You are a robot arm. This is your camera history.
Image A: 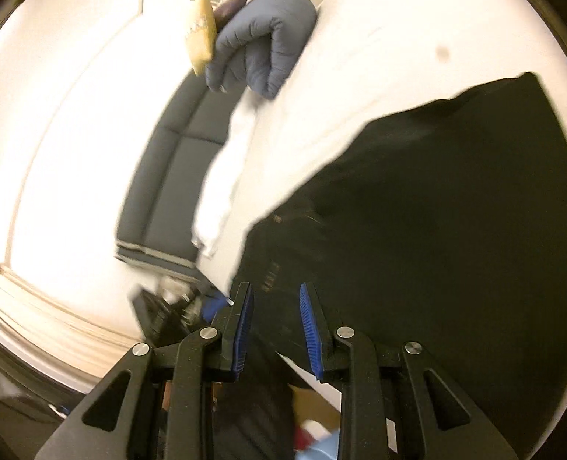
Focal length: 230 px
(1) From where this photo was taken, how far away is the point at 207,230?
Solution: Around 1069 millimetres.
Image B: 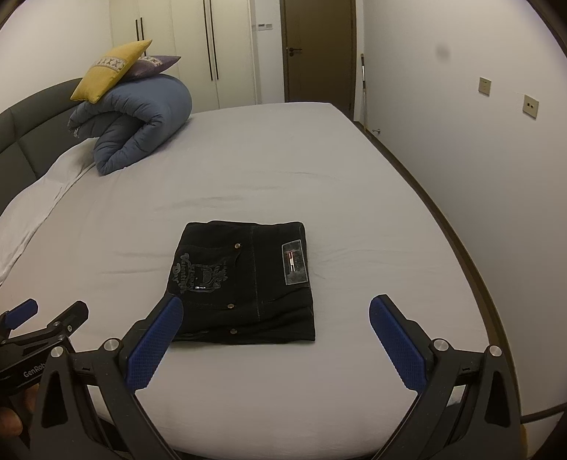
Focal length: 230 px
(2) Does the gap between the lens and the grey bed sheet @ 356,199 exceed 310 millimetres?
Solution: Yep
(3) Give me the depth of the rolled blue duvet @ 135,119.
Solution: 776 millimetres, roughly.
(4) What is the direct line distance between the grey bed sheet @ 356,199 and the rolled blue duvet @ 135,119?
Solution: Roughly 986 millimetres.
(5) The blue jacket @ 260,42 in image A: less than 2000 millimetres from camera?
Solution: Yep
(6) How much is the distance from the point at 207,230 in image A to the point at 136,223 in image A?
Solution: Estimated: 631 millimetres.
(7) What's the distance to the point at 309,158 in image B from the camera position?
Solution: About 729 millimetres from the camera.
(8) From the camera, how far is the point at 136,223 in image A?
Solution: 1269 millimetres, roughly.
